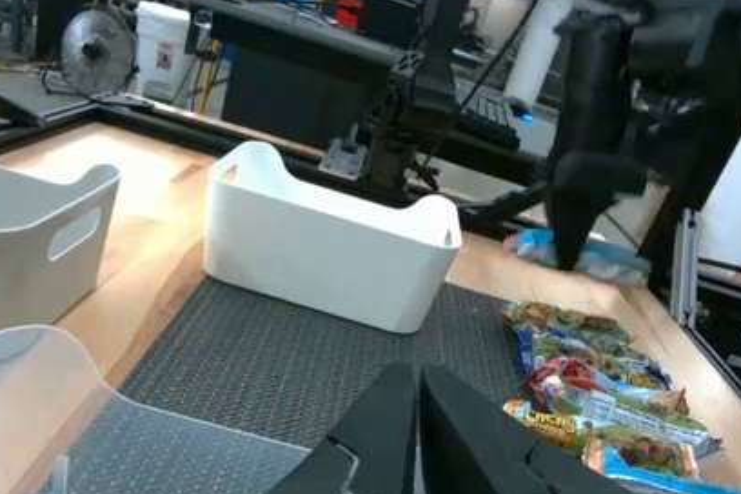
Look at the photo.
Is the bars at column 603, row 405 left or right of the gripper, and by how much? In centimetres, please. It comes to 14.9 centimetres right.
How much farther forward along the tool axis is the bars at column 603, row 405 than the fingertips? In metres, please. 0.243 metres from the fingertips.
